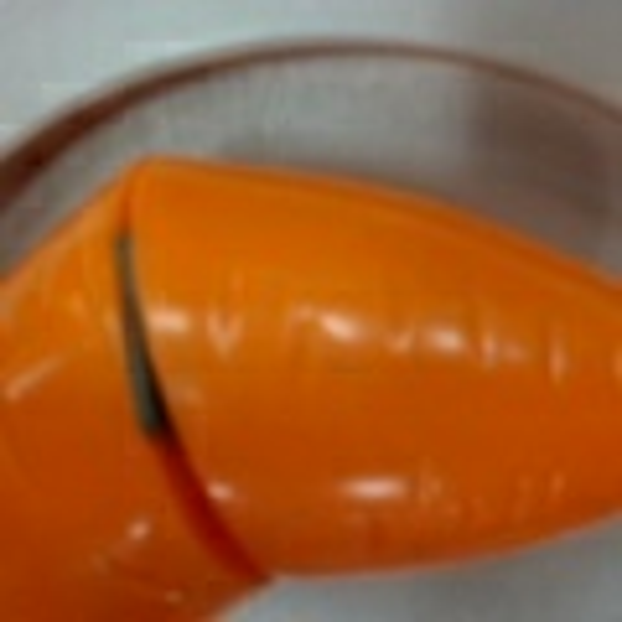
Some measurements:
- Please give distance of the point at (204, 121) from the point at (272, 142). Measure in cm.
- 0.7 centimetres
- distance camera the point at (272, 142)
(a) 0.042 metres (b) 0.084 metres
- (b) 0.084 metres
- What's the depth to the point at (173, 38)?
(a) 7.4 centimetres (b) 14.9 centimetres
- (a) 7.4 centimetres
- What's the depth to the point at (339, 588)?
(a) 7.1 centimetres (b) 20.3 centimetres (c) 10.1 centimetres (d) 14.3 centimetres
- (c) 10.1 centimetres
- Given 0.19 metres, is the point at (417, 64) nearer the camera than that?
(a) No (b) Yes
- (b) Yes
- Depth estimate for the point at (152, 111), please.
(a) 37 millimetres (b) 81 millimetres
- (b) 81 millimetres
